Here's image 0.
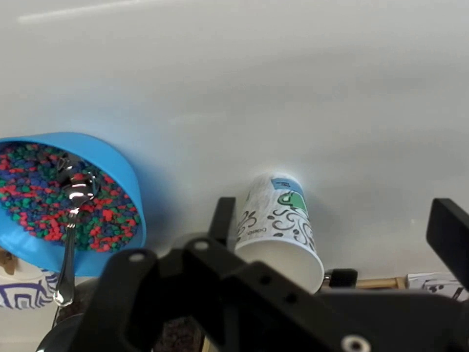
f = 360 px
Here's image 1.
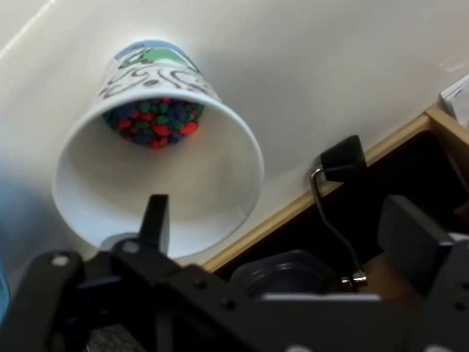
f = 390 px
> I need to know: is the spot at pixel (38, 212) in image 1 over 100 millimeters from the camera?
yep
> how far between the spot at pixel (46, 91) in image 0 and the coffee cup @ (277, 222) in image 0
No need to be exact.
Close to 257 millimeters.
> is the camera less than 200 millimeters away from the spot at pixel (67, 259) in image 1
yep
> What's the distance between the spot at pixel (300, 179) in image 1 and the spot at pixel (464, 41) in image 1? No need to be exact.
About 147 millimeters, straight-line.
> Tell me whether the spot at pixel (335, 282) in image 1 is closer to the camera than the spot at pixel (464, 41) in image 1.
nope
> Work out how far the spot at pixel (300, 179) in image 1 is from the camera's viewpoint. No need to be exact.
The camera is 326 millimeters from the spot at pixel (300, 179) in image 1.
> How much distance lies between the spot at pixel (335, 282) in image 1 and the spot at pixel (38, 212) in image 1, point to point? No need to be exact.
The distance is about 256 millimeters.
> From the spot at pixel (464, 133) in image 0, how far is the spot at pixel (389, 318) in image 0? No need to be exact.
~313 millimeters
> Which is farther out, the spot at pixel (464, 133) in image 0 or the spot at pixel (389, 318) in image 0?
The spot at pixel (464, 133) in image 0 is farther.
